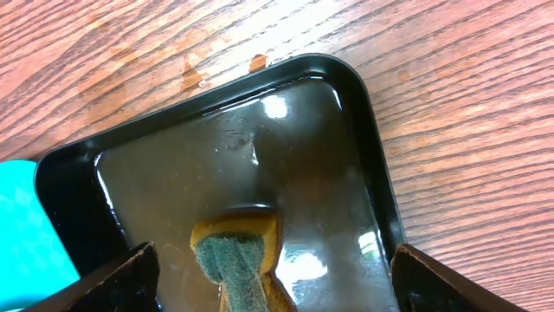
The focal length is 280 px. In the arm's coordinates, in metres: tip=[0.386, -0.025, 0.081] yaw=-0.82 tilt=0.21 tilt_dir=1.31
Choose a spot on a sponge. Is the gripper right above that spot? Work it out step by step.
Sponge: at (238, 246)
Spot straight below the gripper: (290, 176)
Gap right in the image ≈ -0.026 m
Gap up in the image ≈ -0.033 m
Image right, in the arm's axes = (cos(yaw), sin(yaw)) = (cos(-0.82), sin(-0.82)) = (0.682, -0.731)
Image up, in the arm's axes = (-sin(yaw), cos(yaw)) = (0.731, 0.682)
Move = gap right * image right + gap up * image up = -0.026 * (0.682, -0.731) + (-0.033) * (0.731, 0.682) = (-0.042, -0.004) m
Target = tip + move = (0.386, -0.025) + (-0.042, -0.004) = (0.344, -0.029) m
Distance to move = sqrt((-0.042)^2 + (-0.004)^2) = 0.042 m
Lined up (within 0.02 m)? 0.042 >= 0.02, so no
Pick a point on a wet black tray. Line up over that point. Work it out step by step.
Wet black tray: at (346, 87)
Spot straight below the gripper: (290, 176)
Gap right in the image ≈ 0.031 m
Gap up in the image ≈ 0.055 m
Image right, in the arm's axes = (cos(yaw), sin(yaw)) = (cos(-0.82), sin(-0.82)) = (0.682, -0.731)
Image up, in the arm's axes = (-sin(yaw), cos(yaw)) = (0.731, 0.682)
Move = gap right * image right + gap up * image up = 0.031 * (0.682, -0.731) + 0.055 * (0.731, 0.682) = (0.061, 0.015) m
Target = tip + move = (0.386, -0.025) + (0.061, 0.015) = (0.447, -0.010) m
Distance to move = sqrt(0.061^2 + 0.015^2) = 0.063 m
Lined up to begin with (within 0.02 m)? 0.063 >= 0.02, so no
